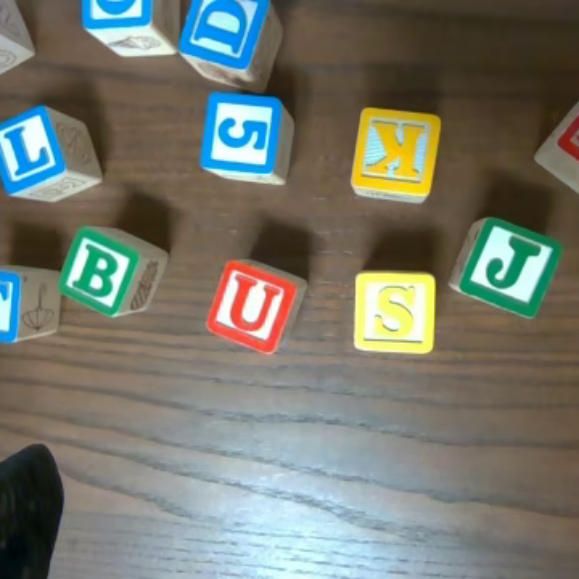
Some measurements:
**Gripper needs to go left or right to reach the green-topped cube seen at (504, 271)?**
Right.

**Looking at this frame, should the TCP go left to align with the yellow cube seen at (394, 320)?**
No.

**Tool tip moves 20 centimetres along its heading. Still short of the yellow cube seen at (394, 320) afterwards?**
No.

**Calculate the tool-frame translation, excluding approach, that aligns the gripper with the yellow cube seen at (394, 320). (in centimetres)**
Right by 3.2 centimetres, down by 2.3 centimetres.

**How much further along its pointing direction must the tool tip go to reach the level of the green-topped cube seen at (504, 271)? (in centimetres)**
10.6 centimetres.

